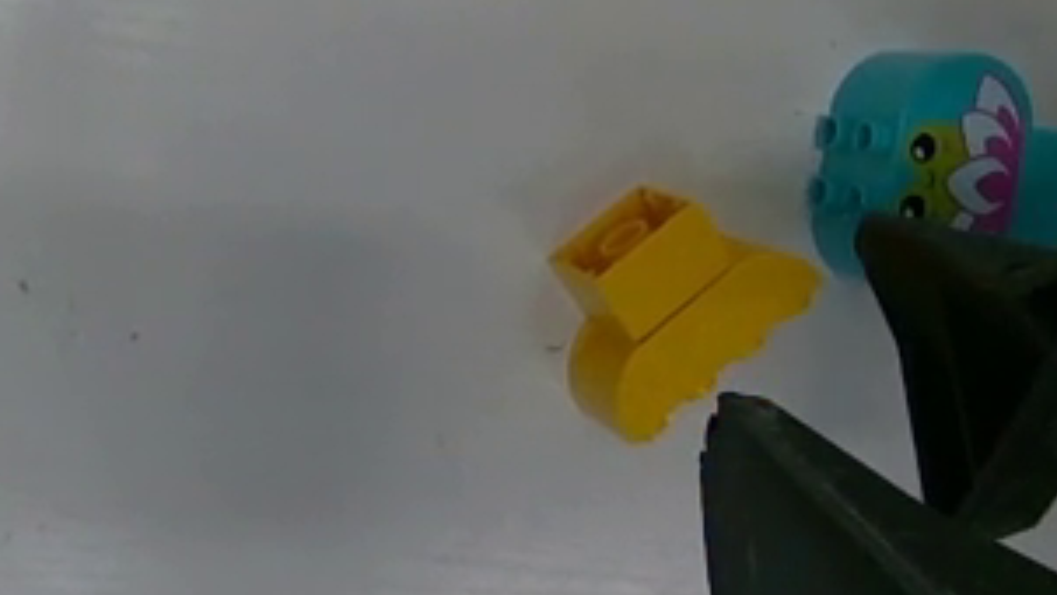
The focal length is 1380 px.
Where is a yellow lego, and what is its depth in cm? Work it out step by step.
Location: (677, 295)
Edges: (596, 220), (722, 366)
Apparent span = √((722 − 596)² + (366 − 220)²) = 193 px
Real span ≈ 4.8 cm
Depth = focal length × real span ÷ apparent span = 1380 × 4.8 ÷ 193 = 34.3 cm
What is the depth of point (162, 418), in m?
0.336
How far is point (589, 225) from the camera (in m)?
0.351
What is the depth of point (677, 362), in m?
0.331
